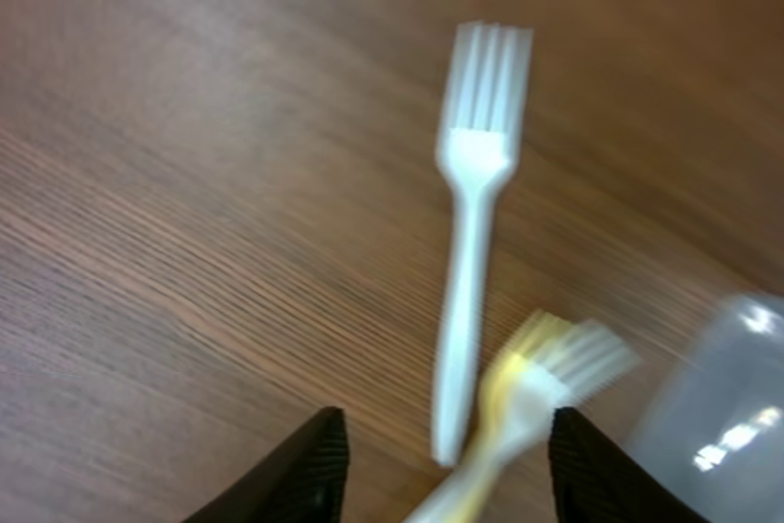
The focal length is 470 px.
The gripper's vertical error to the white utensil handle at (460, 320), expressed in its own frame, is 4 cm down.
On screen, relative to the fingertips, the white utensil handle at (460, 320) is higher.
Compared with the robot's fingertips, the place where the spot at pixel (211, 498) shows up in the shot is lower.
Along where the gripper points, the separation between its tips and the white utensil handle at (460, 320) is 10 cm.
